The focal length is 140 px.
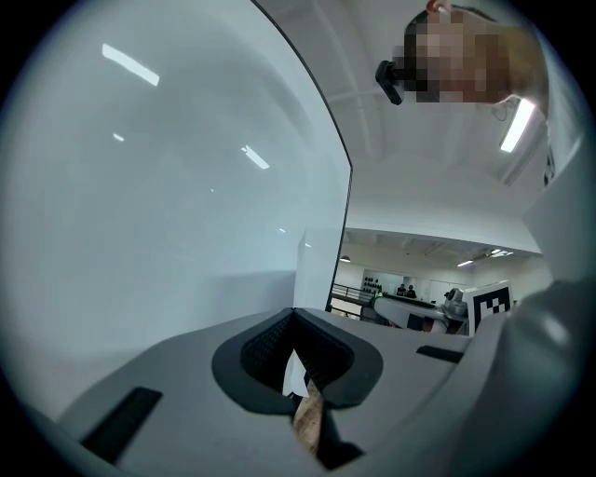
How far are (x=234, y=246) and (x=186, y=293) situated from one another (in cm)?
7.0

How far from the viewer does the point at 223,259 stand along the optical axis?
0.468 ft

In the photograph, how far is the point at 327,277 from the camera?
1.357ft

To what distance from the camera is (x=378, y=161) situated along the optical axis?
2629mm

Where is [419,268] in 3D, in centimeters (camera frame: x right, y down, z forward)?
(522.6, 132.6, 487.8)

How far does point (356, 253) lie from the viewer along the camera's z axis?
6073 millimetres

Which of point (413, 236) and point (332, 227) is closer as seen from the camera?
point (332, 227)

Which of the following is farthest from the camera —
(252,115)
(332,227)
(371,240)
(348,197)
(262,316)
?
(371,240)

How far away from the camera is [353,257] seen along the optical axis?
239.22 inches

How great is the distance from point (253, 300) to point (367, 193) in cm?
316.4

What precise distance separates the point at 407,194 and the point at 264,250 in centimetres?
322.2

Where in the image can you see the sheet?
[294, 373]

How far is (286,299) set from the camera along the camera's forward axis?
24.5 centimetres

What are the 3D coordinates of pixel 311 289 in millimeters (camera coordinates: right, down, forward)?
(33, 125, 329)

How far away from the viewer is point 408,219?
2.228 metres

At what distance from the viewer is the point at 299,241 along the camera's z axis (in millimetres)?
266

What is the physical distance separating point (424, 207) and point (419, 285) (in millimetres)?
5344

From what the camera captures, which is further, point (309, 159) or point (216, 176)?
point (309, 159)
